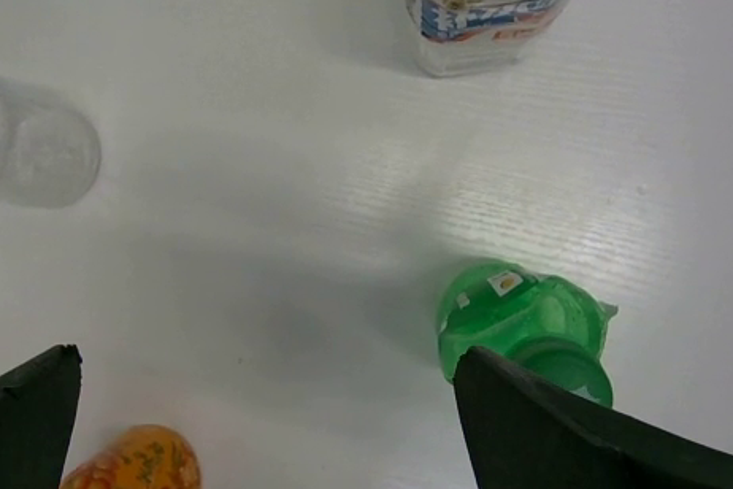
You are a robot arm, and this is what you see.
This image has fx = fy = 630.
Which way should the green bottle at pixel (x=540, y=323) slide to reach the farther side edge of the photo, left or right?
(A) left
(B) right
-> A
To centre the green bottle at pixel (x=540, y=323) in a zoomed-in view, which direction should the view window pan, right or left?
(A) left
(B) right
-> B
